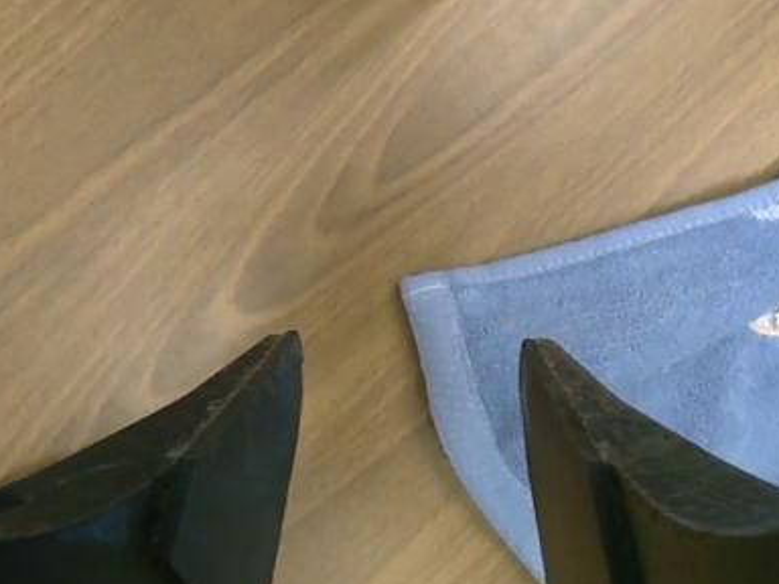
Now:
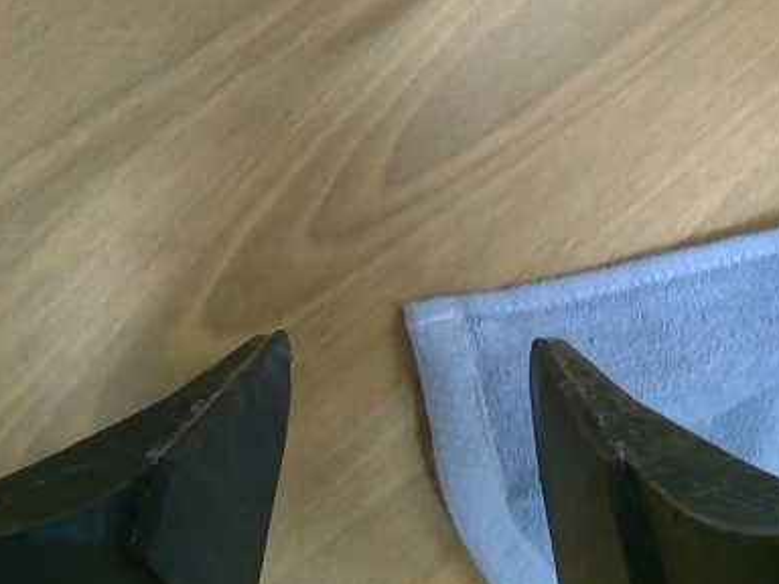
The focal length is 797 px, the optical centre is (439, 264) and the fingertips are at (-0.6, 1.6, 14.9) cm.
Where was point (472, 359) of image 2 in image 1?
[456, 321]
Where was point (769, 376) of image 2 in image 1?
[721, 326]
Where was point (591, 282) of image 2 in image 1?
[560, 254]
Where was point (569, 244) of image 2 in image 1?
[540, 222]
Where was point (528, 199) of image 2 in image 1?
[501, 186]
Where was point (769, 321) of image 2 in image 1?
[718, 278]
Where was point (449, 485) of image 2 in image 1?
[443, 429]
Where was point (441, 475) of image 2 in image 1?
[436, 421]
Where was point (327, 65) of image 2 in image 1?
[324, 87]
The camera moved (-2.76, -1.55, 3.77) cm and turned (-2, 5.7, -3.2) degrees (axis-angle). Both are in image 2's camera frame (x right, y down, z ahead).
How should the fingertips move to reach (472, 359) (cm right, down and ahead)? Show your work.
Same point in image 1: (456, 321)
Lens distortion: small
Without the rotation = (456, 321) rotated by (2, -5.7, 3.2) degrees = (374, 292)
Parallax in x = 374 − 472 = -98 px
Pixels from centre = 374 − 439 = -65 px
Depth = (focal length × move right − pixels from centre × move ahead) ÷ parallax = (797 × (-2.76) − (-65) × 3.77) ÷ (-98) = (-2199.72 − (-245.05)) ÷ (-98) = -1954.67 ÷ (-98) = 19.9 cm
Right of the camera = (x − centre x) × depth ÷ focal length = (472 − 439) × 19.9 ÷ 797 = 0.8 cm
Down from the camera = (y − centre y) × depth ÷ focal length = (359 − 264) × 19.9 ÷ 797 = 2.4 cm
Offset = (right, down, depth) − fingertips = (0.8, 2.4, 19.9) − (-0.6, 1.6, 14.9) = (1.4, 0.8, 5.0) cm
Would closing now pinch that exact spot? no
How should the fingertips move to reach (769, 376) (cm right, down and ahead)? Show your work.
Same point in image 1: (721, 326)
Lens distortion: small
Without the rotation = (721, 326) rotated by (2, -5.7, 3.2) degrees = (631, 310)
Parallax in x = 631 − 769 = -138 px
Pixels from centre = 631 − 439 = 192 px
Depth = (focal length × move right − pixels from centre × move ahead) ÷ parallax = (797 × (-2.76) − 192 × 3.77) ÷ (-138) = (-2199.72 − 723.84) ÷ (-138) = -2923.56 ÷ (-138) = 21.2 cm
Right of the camera = (x − centre x) × depth ÷ focal length = (769 − 439) × 21.2 ÷ 797 = 8.8 cm
Down from the camera = (y − centre y) × depth ÷ focal length = (376 − 264) × 21.2 ÷ 797 = 3.0 cm
Offset = (right, down, depth) − fingertips = (8.8, 3.0, 21.2) − (-0.6, 1.6, 14.9) = (9.4, 1.4, 6.3) cm
Would closing now pinch that exact spot? no
